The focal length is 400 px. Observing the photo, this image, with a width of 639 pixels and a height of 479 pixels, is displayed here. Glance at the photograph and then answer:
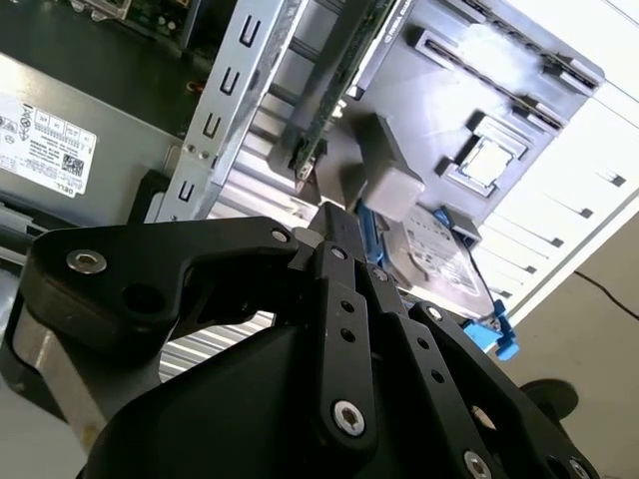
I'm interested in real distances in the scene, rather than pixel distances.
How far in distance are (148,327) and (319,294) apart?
0.130ft

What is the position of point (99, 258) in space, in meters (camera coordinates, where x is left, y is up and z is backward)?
(0.040, -0.004, -0.072)

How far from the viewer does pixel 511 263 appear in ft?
1.401

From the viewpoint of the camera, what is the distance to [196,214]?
20.7 centimetres

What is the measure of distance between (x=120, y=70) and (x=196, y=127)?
0.302ft

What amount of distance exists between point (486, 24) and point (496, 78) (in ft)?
0.140

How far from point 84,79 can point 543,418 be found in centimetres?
23.7

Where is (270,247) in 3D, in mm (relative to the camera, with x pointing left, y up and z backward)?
(13, -2, -103)

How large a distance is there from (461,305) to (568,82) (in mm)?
196

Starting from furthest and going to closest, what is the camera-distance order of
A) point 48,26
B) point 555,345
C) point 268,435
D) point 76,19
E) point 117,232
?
1. point 555,345
2. point 76,19
3. point 48,26
4. point 117,232
5. point 268,435

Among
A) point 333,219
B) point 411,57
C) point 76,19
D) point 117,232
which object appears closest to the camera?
point 117,232

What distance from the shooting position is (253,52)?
0.164 meters

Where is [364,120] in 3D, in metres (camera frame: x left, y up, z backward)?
(-0.040, 0.103, -0.341)

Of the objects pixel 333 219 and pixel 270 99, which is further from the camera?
pixel 270 99

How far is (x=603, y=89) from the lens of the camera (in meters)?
0.332

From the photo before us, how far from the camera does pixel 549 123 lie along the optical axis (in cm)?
32.0

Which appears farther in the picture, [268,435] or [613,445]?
[613,445]

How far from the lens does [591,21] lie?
12.02 inches

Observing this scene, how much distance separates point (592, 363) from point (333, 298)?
2050 millimetres

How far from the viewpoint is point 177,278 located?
0.077m

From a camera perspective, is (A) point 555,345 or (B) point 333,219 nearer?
(B) point 333,219

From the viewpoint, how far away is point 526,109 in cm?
32.0

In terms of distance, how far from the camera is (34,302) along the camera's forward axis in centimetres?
6.6
